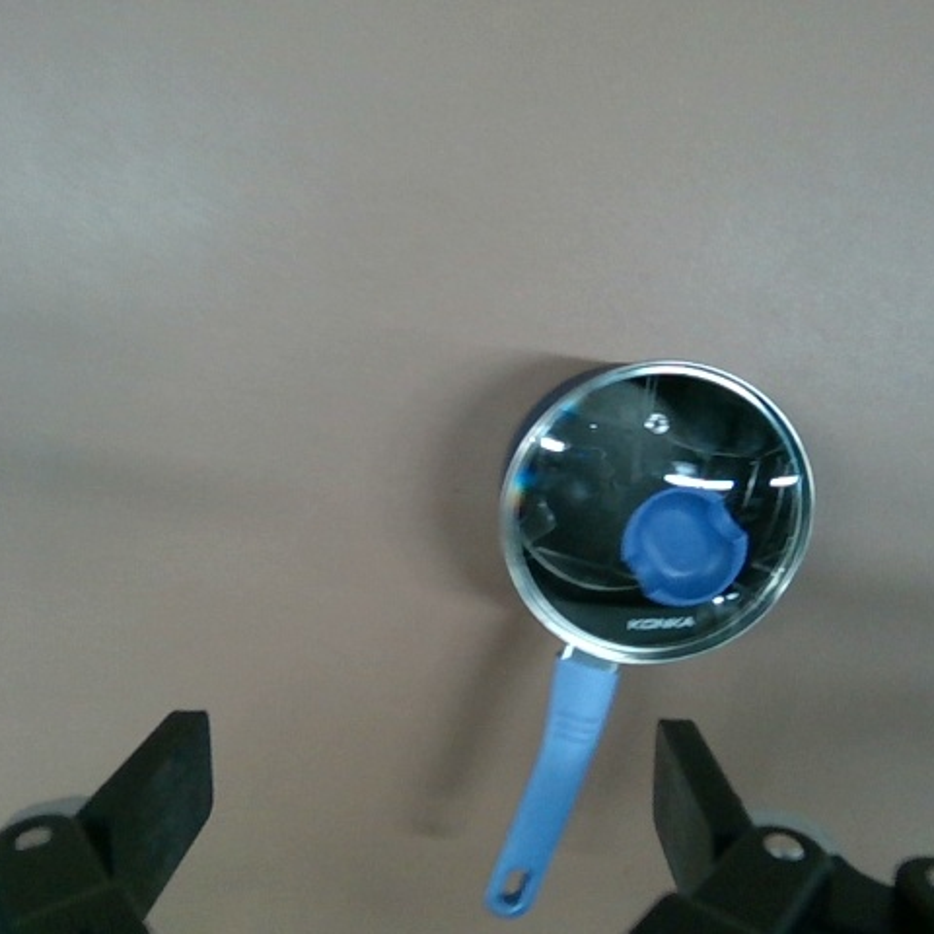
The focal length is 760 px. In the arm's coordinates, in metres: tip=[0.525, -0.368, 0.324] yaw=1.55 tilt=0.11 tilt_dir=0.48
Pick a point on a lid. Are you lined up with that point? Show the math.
Lid: at (666, 555)
Where the gripper would land: (439, 481)
Offset right in the image ≈ 0.110 m
Offset up in the image ≈ -0.016 m
Image right, in the arm's axes = (cos(yaw), sin(yaw)) = (cos(1.55), sin(1.55)) = (0.021, 1.000)
Image up, in the arm's axes = (-sin(yaw), cos(yaw)) = (-1.000, 0.021)
Move = offset right × image right + offset up × image up = 0.110 × (0.021, 1.000) + (-0.016) × (-1.000, 0.021) = (0.018, 0.110) m
New position = tip + move = (0.525, -0.368) + (0.018, 0.110) = (0.543, -0.258) m
Distance to move = √(0.018² + 0.110²) = 0.111 m
Lined up (within 0.02 m)? 0.111 ≥ 0.02, so no
